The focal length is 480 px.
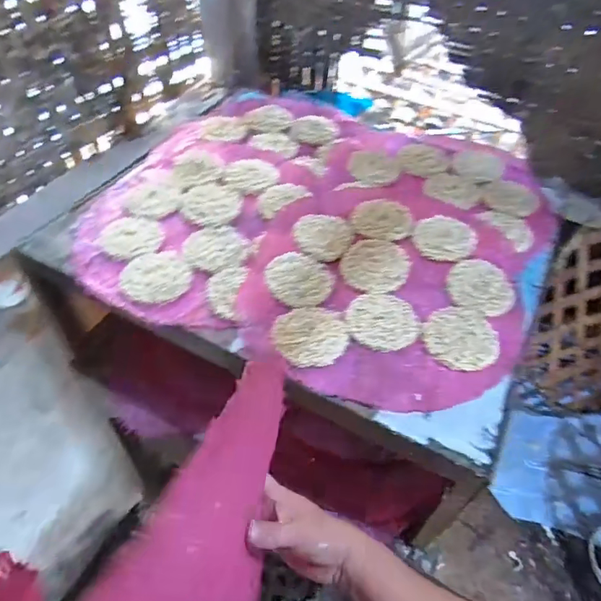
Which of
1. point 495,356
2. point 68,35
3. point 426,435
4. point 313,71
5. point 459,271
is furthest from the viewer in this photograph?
point 313,71

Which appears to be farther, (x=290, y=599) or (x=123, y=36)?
(x=290, y=599)

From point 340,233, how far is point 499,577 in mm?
474

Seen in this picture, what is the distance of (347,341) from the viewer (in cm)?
51.6

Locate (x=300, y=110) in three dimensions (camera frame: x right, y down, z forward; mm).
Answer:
(-1, -369, 930)

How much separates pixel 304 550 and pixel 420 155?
0.593m

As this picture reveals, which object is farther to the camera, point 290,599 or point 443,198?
point 290,599

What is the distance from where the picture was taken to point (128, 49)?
911 mm

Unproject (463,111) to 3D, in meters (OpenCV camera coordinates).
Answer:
(0.387, -0.449, 1.142)

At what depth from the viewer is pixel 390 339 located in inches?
20.31

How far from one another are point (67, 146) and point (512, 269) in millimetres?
778

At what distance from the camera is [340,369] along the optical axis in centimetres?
49.6

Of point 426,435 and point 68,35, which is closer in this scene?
point 426,435

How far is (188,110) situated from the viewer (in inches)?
40.06

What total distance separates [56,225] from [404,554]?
614 mm

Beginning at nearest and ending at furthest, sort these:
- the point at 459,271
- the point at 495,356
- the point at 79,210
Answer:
the point at 495,356, the point at 459,271, the point at 79,210

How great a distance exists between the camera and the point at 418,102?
1150 mm

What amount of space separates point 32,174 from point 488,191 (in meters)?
0.755

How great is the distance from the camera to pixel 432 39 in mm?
1159

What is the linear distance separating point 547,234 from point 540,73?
38.0 centimetres

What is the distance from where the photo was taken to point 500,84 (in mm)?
906

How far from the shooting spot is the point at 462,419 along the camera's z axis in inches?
18.27

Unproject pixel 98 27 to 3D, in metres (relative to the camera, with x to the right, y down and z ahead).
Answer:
(-0.357, -0.482, 0.849)
